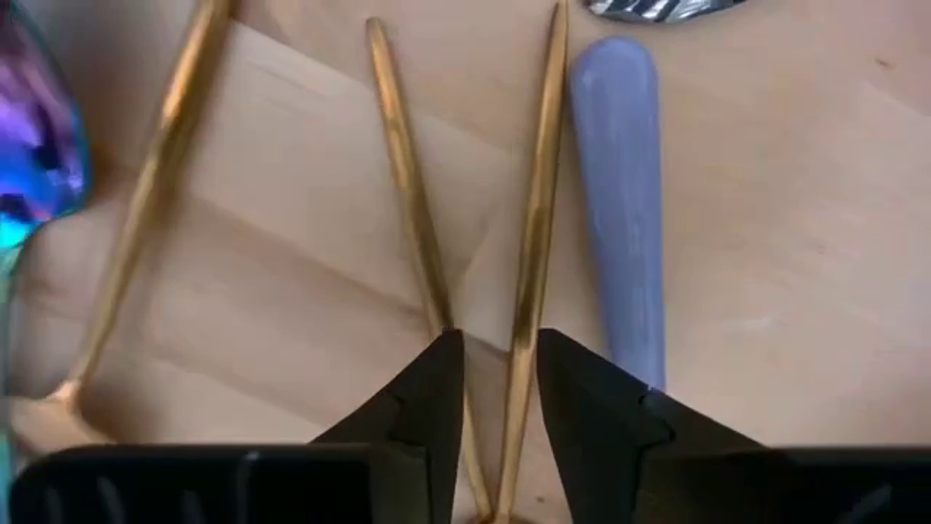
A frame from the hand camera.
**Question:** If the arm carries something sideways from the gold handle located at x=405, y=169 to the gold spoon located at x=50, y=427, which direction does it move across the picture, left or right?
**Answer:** left

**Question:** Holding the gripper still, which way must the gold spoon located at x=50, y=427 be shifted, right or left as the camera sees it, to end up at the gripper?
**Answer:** right

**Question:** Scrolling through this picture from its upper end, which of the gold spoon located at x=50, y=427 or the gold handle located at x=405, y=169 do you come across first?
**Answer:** the gold handle

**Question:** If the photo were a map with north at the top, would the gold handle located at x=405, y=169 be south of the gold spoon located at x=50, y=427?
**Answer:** no

